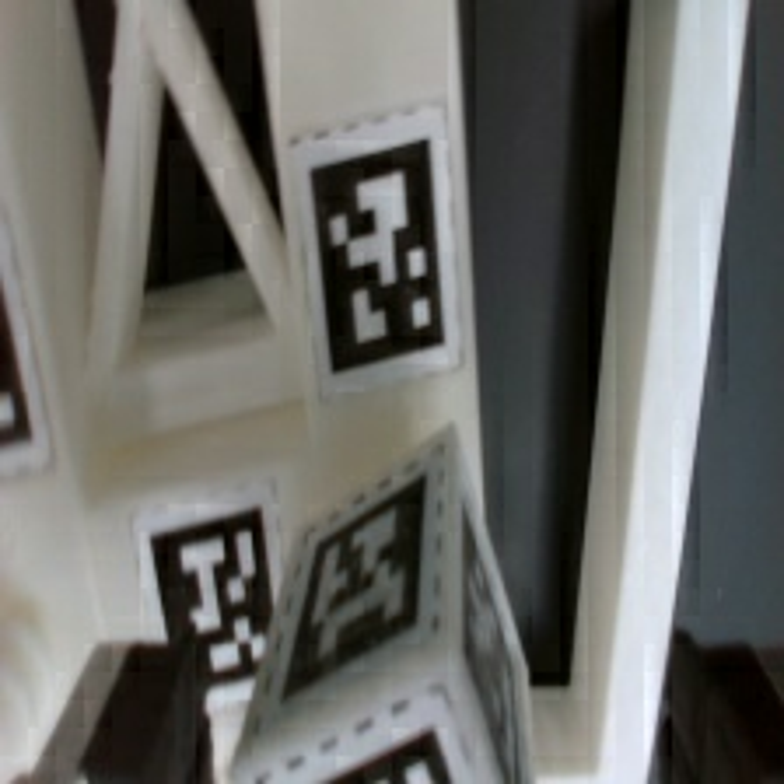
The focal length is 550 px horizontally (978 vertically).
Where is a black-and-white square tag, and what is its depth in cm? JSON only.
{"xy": [372, 197], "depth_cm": 9.3}
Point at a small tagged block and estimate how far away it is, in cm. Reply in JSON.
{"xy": [397, 656], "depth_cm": 6.8}
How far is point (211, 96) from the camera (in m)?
0.10
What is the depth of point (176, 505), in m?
0.10
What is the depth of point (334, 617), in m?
0.08
